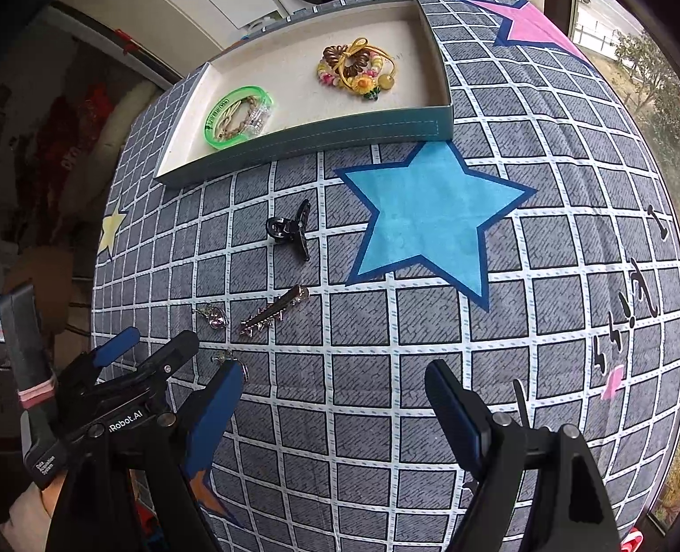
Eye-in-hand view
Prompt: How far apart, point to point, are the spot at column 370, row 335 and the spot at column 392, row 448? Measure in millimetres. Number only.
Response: 75

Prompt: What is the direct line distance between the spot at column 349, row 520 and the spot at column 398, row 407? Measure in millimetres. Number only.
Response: 104

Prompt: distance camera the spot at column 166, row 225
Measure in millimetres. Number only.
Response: 257

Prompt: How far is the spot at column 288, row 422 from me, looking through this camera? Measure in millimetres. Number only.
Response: 169

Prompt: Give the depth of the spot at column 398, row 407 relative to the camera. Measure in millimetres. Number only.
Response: 147

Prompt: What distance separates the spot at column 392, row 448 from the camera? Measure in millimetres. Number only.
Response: 143

